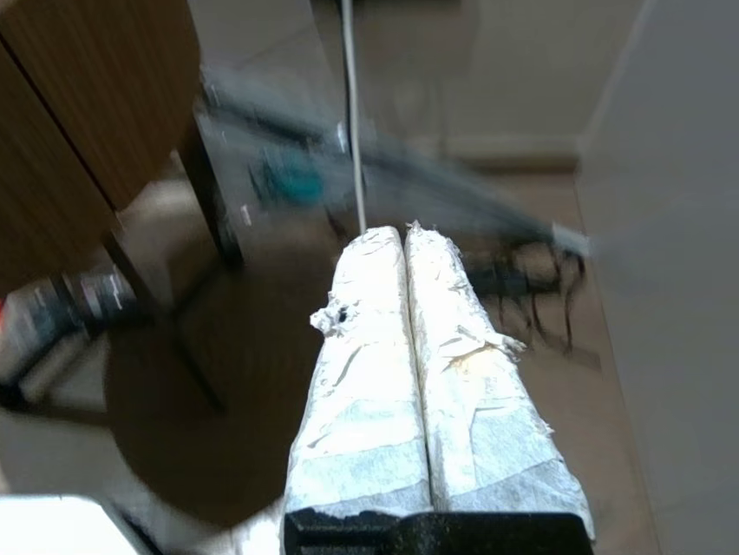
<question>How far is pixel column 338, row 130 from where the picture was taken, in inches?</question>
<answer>around 30.9 inches</answer>
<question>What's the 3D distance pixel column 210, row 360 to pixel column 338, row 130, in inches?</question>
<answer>around 14.6 inches</answer>
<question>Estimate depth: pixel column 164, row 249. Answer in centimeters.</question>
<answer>around 87.1 centimeters</answer>
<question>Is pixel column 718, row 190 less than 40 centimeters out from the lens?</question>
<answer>no</answer>
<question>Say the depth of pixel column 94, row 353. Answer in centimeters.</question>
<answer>around 78.6 centimeters</answer>
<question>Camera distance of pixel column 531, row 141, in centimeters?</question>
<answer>around 88.7 centimeters</answer>
